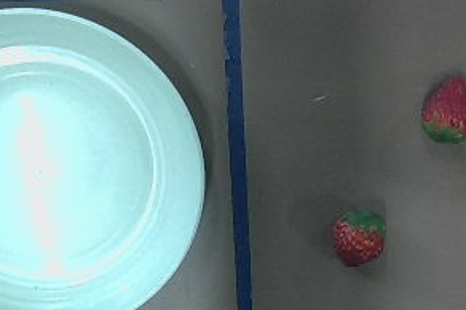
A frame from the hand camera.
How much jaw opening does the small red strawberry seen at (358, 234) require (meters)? 0.029
